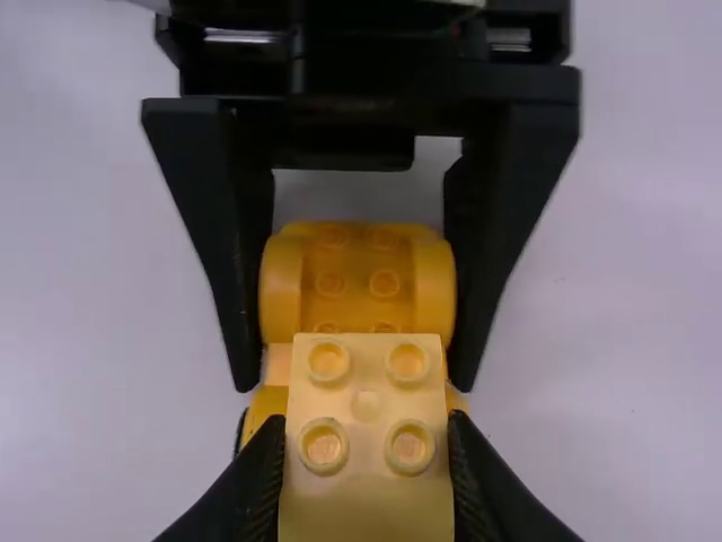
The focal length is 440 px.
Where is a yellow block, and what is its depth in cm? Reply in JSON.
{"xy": [367, 454], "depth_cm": 8.6}
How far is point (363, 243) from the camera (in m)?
0.14
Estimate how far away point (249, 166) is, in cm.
12.5
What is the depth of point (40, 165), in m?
0.19
